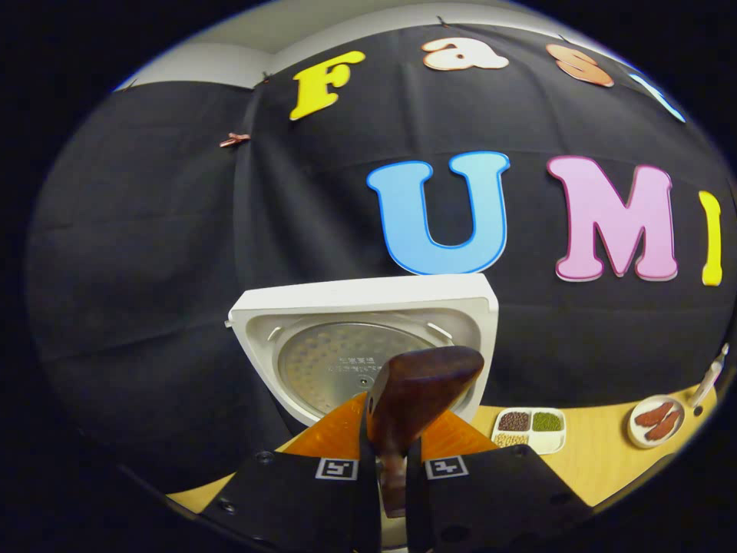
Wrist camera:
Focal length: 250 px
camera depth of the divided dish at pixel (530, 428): 0.32 metres
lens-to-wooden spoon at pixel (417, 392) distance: 0.06 metres
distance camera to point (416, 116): 0.48 metres
